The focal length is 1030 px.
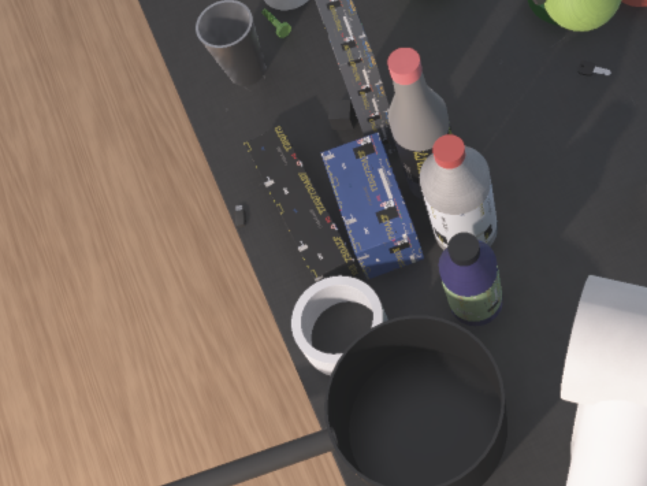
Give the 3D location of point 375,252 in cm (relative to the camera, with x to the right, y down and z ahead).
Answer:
(5.4, 1.0, 107.2)

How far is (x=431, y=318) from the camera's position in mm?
988

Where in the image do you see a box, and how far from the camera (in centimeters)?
[372,206], 108.0 centimeters

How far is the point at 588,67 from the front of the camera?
1.17 meters

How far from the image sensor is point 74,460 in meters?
1.85

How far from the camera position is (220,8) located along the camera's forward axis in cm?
121.5

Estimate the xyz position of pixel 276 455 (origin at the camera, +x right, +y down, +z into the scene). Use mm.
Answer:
(-42, 195, 956)

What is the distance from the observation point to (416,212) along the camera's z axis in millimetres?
1145

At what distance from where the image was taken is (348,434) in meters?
1.05

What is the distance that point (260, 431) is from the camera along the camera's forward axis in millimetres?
1796

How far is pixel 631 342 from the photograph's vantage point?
586 mm
